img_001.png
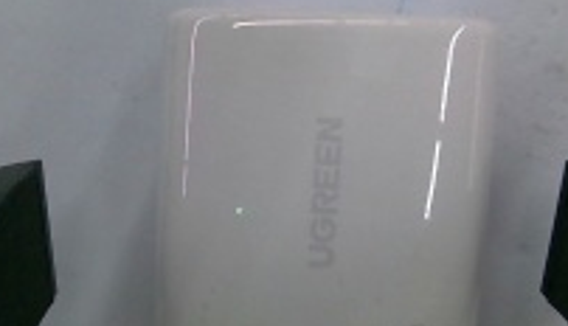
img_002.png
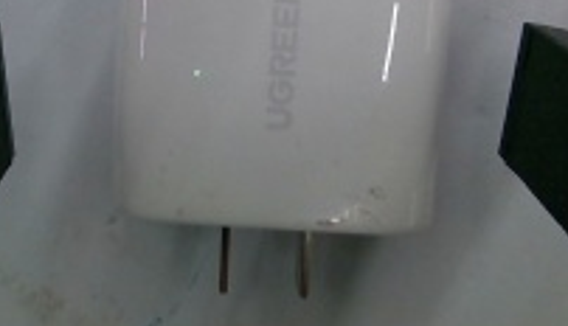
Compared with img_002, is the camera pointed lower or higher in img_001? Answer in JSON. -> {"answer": "higher"}
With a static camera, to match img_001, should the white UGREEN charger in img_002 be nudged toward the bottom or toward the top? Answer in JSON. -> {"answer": "toward the bottom"}
